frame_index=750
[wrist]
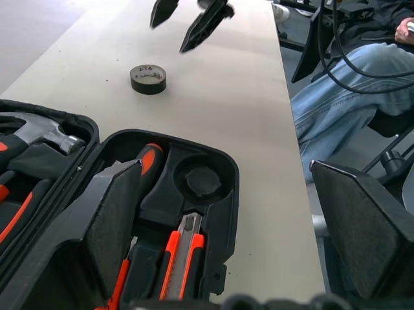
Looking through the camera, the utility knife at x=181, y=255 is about 0.198 m away.
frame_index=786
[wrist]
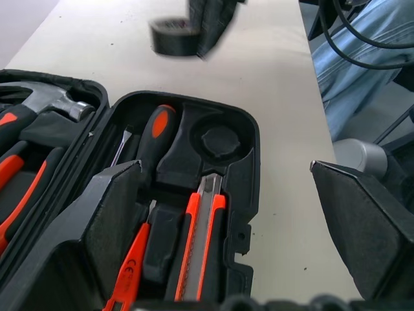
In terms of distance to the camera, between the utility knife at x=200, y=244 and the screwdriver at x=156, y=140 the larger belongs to the screwdriver.
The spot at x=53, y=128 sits 0.225 m from the camera.
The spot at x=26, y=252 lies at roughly 0.162 m from the camera.
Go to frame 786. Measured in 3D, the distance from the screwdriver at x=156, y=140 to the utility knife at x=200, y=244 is 0.094 m.
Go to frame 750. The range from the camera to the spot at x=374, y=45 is 0.769 m.
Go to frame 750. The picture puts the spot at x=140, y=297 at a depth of 0.174 m.
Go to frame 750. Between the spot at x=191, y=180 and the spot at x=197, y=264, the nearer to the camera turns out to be the spot at x=197, y=264.
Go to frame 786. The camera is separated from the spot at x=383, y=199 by 0.068 m.
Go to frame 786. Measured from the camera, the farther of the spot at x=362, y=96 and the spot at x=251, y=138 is the spot at x=362, y=96.
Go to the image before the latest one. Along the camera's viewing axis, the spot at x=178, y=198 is 0.226 m out.
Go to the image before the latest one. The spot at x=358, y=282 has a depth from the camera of 0.074 m.
